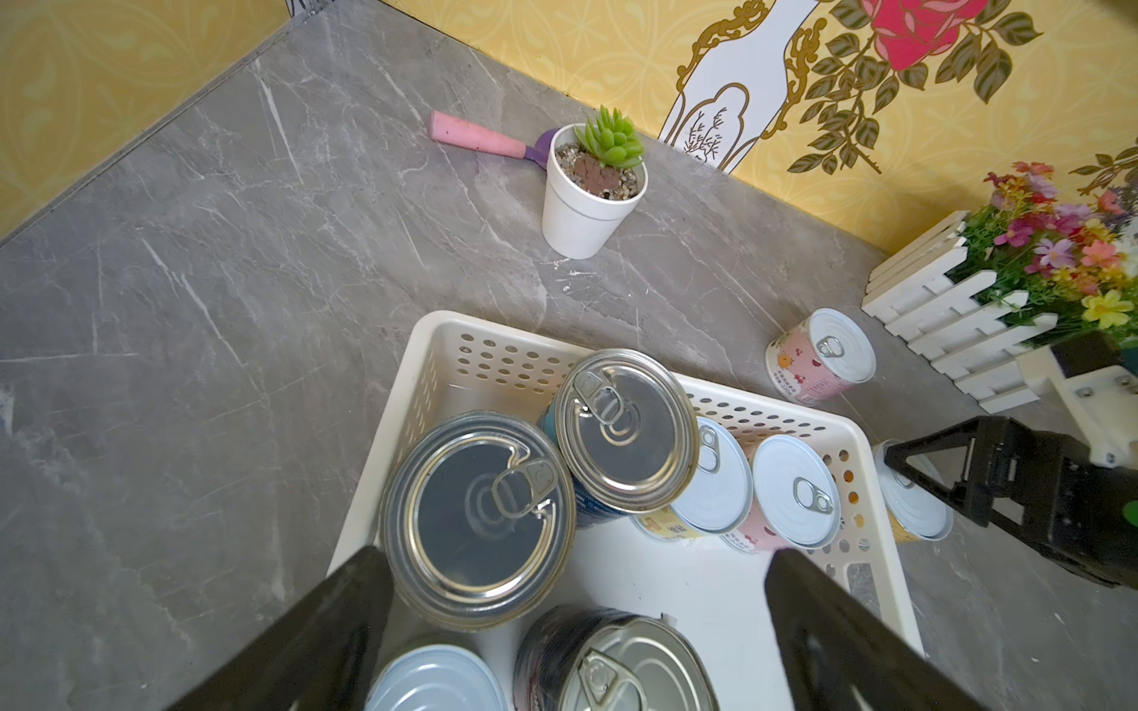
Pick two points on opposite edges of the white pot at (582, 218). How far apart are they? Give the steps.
True size ~ 7.3 cm
Edge pixels: (547, 178), (622, 220)
Size in the image = sqrt((622 - 547)**2 + (220 - 178)**2) = 86 px
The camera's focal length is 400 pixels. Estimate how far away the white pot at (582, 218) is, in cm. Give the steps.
Distance = focal length * true size / size in the image = 400 * 7.3 / 86 = 34.0 cm
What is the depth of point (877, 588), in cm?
27.3
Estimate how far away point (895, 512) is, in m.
0.313
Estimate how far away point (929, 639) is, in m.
0.341
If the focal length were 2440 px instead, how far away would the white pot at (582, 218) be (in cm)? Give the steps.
Distance = focal length * true size / size in the image = 2440 * 7.3 / 86 = 207.1 cm
